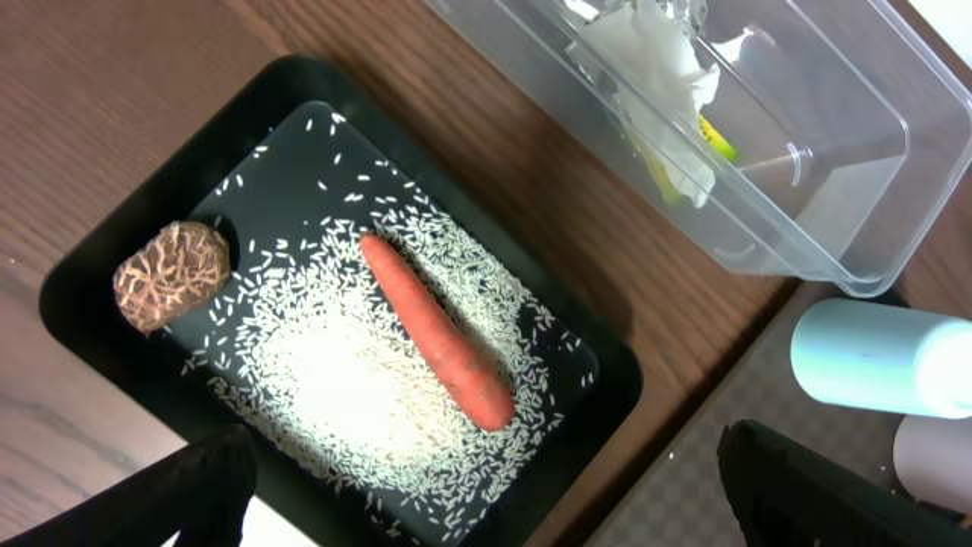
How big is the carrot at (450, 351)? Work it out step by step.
Actual span ≈ 13.5 cm
Edge pixels: (364, 235), (505, 424)
Span in pixels = √((505 - 364)² + (424 - 235)²) = 236 px
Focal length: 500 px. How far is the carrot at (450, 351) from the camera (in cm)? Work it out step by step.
Distance from the camera = focal length · actual span / span in pixels = 500 · 13.5 / 236 = 28.6 cm
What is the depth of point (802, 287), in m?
0.35
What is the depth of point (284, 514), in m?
0.26
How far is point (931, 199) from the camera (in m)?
0.26
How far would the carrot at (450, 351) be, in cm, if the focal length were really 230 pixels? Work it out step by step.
Distance from the camera = focal length · actual span / span in pixels = 230 · 13.5 / 236 = 13.2 cm
